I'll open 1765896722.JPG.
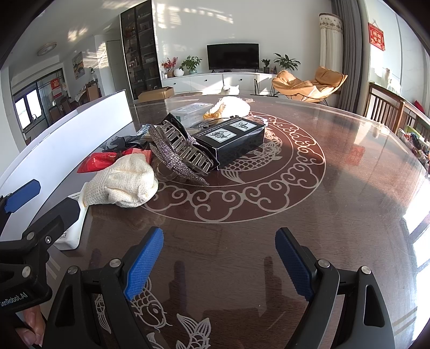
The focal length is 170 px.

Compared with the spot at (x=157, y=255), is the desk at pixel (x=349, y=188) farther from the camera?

Yes.

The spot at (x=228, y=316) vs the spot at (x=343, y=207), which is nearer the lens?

The spot at (x=228, y=316).

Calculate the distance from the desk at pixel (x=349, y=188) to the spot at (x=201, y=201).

~20.2 cm.

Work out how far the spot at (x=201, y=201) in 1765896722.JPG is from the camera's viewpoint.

~18.0 cm.

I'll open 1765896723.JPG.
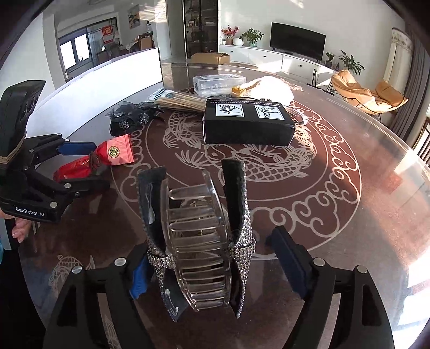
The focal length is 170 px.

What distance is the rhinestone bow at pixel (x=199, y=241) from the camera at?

~7.1 cm.

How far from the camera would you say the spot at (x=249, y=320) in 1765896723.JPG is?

~8.2 cm.

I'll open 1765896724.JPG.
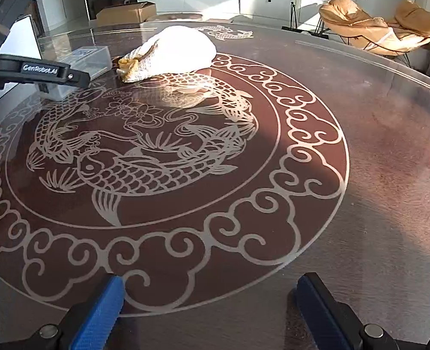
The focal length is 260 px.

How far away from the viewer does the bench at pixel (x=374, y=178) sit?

~16.8 cm.

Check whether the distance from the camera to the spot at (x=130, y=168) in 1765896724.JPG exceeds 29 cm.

No.

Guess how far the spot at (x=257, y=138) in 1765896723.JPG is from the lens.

~17.7 cm.

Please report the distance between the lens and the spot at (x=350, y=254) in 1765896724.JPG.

~12.7 cm.

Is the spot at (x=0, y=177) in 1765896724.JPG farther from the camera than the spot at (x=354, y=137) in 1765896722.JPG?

No.

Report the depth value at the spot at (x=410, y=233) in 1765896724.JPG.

~13.5 cm.

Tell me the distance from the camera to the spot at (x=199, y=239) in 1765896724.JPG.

~13.5 cm.

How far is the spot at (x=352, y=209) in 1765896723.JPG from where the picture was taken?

~13.1 cm.

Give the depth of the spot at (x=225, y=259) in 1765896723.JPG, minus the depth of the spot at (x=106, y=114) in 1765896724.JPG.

-15.2 cm.

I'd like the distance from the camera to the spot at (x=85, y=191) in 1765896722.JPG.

~16.8 cm.

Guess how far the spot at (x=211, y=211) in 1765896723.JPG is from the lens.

~7.3 cm.

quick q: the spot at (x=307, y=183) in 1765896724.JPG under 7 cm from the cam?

No.

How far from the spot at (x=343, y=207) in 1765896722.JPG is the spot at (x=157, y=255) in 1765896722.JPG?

~20.1 cm.

